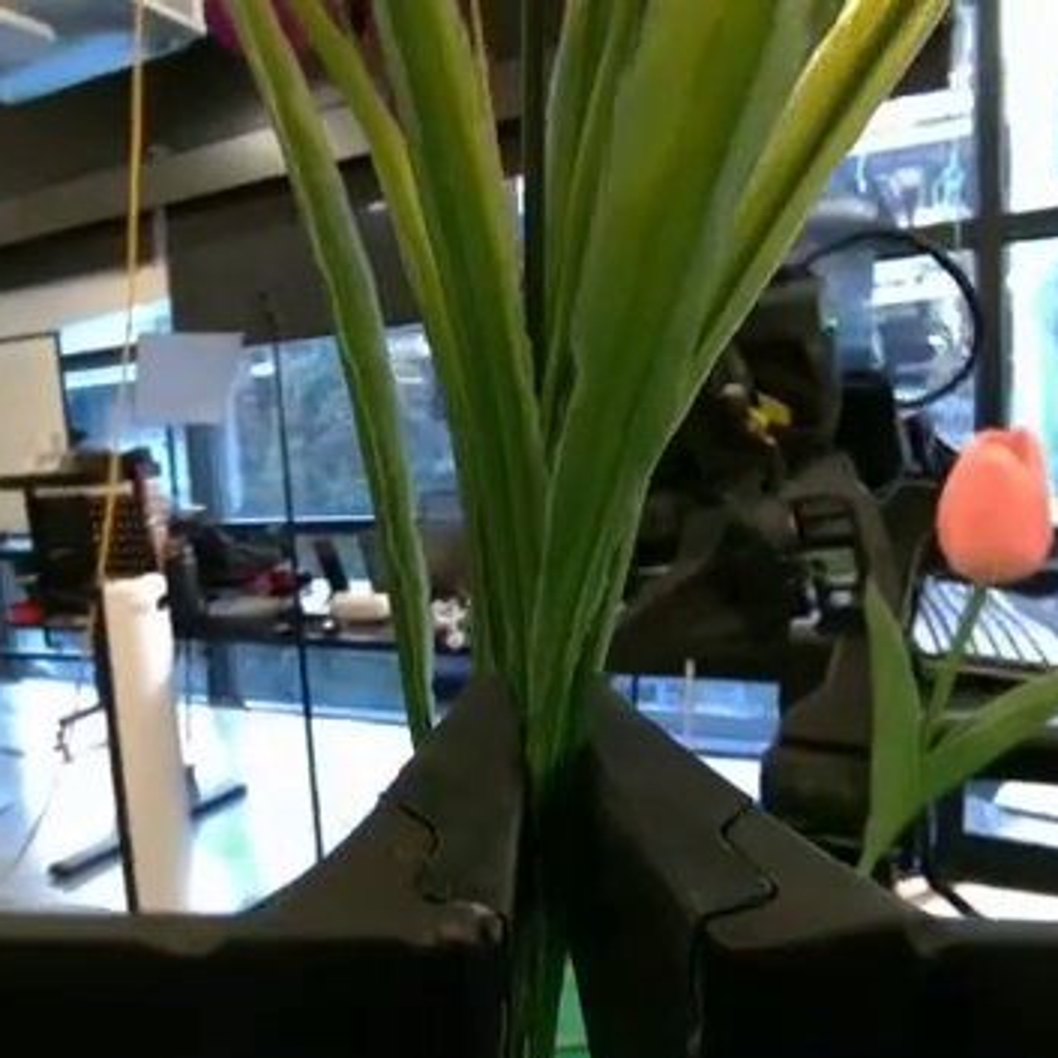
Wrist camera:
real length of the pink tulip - 5.1 centimeters
